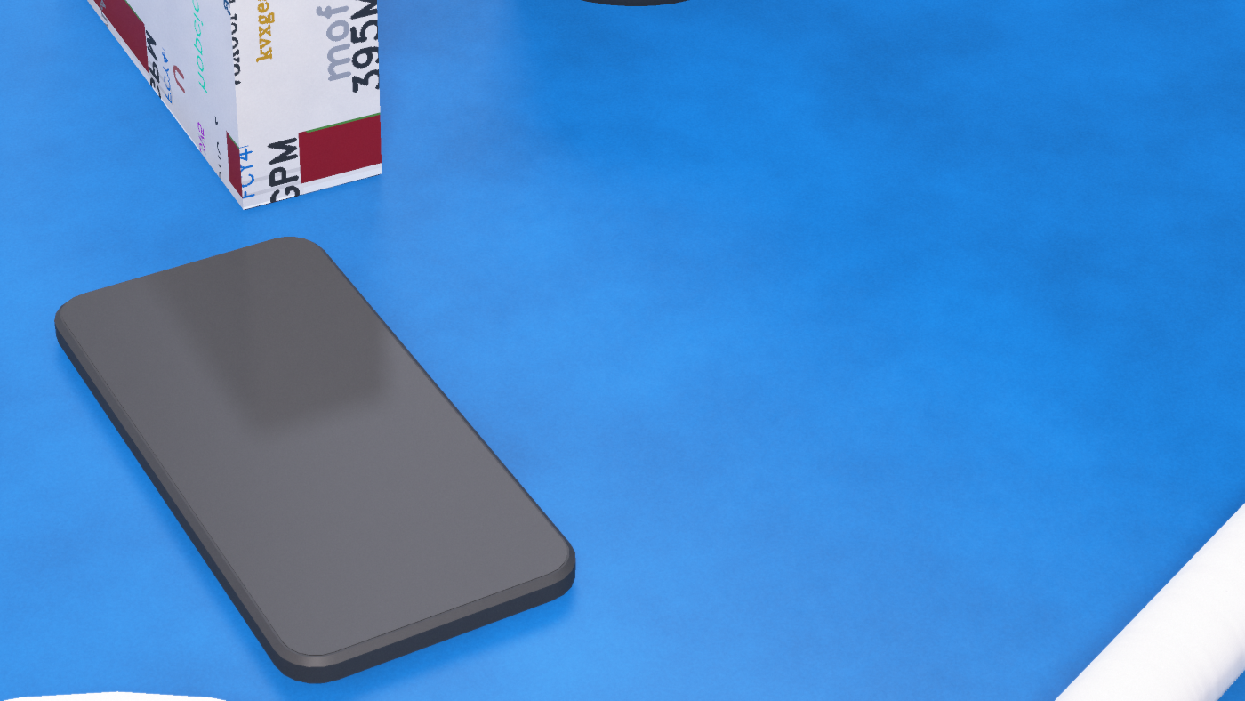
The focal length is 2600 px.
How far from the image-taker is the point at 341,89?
0.710 metres

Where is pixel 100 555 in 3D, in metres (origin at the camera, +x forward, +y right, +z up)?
(0.603, -0.121, -0.047)

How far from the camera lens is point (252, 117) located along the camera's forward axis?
2.298ft

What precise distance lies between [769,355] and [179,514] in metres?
0.160

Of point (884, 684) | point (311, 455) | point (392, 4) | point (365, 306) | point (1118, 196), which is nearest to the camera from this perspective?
point (884, 684)

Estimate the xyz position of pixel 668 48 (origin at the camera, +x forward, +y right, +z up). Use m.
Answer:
(0.794, 0.014, 0.092)

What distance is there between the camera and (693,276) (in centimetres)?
69.9

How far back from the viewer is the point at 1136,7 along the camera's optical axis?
0.824 meters

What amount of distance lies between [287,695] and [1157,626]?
18.9cm

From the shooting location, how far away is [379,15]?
804 mm

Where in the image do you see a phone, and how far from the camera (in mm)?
(312,458), 620 mm

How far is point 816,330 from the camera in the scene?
2.236ft

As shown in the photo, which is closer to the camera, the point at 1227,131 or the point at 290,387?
the point at 290,387

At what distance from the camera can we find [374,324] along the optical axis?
2.177 feet

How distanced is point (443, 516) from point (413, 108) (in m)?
0.193

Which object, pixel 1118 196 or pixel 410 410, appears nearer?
pixel 410 410

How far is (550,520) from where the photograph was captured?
607mm

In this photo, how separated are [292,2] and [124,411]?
0.407 feet
